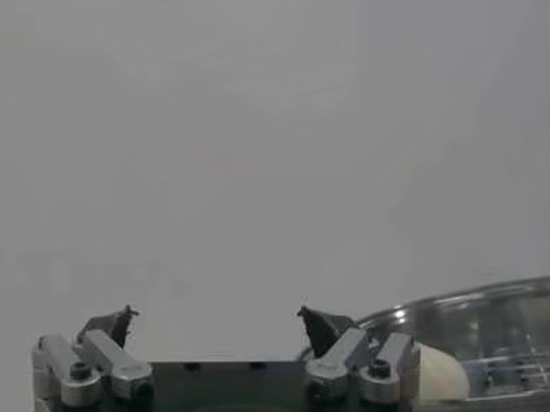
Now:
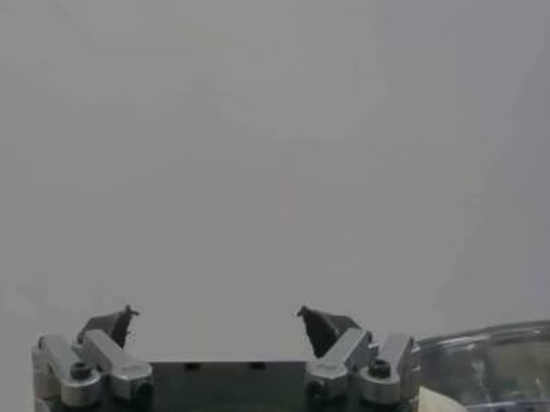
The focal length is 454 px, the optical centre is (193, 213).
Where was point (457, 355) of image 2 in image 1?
[451, 314]
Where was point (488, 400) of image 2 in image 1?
[481, 356]
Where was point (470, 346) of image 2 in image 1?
[464, 305]
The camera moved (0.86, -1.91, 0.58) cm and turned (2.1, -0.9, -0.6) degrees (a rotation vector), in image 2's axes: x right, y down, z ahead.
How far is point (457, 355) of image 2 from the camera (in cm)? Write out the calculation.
Same point in image 1: (451, 314)
Lens distortion: small
Without the rotation = (451, 314) rotated by (-2.1, 0.9, 0.6) degrees = (462, 335)
Shift in y = 335 - 355 = -20 px
Pixels from centre = 335 - 213 = 122 px
Depth = (focal length * move down - pixels from centre * move ahead) / shift = (454 * (-1.91) - 122 * 0.58) / (-20) = (-867.14 - 70.76) / (-20) = -937.9 / (-20) = 46.9 cm
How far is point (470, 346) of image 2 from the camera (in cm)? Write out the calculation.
Same point in image 1: (464, 305)
Lens distortion: small
Without the rotation = (464, 305) rotated by (-2.1, 0.9, 0.6) degrees = (475, 326)
Shift in y = 326 - 346 = -20 px
Pixels from centre = 326 - 213 = 113 px
Depth = (focal length * move down - pixels from centre * move ahead) / shift = (454 * (-1.91) - 113 * 0.58) / (-20) = (-867.14 - 65.54) / (-20) = -932.68 / (-20) = 46.6 cm
